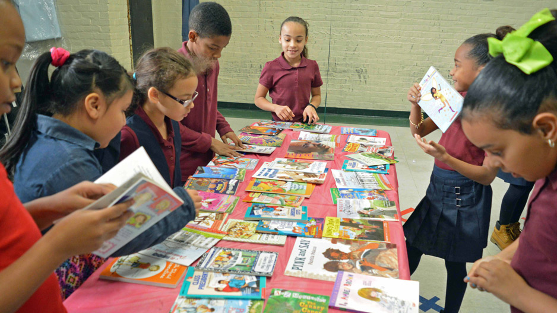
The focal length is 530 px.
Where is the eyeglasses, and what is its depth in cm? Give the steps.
Location: (183, 101)
Endpoints: (163, 92), (195, 99)
Apparent span = √((195 - 163)² + (99 - 92)²) = 33 px
True span ≈ 10.5 cm
Depth = focal length · true span / apparent span = 530 · 10.5 / 33 = 168.6 cm
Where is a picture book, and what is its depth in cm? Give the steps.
Location: (341, 258)
Endpoints: (289, 258), (397, 258)
Apparent span = 397 - 289 = 108 px
True span ≈ 27.4 cm
Depth = focal length · true span / apparent span = 530 · 27.4 / 108 = 134.5 cm
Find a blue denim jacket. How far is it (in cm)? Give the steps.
Location: (76, 166)
Endpoints: (26, 146), (177, 230)
Apparent span = √((177 - 26)² + (230 - 146)²) = 173 px
True span ≈ 40.0 cm
Depth = focal length · true span / apparent span = 530 · 40.0 / 173 = 122.5 cm
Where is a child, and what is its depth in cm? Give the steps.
Location: (291, 78)
Endpoints: (289, 120), (294, 16)
Apparent span = √((294 - 289)² + (120 - 16)²) = 104 px
True span ≈ 52.5 cm
Depth = focal length · true span / apparent span = 530 · 52.5 / 104 = 267.5 cm
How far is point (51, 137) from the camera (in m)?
1.25
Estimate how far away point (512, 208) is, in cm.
253.8
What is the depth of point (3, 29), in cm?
95.4
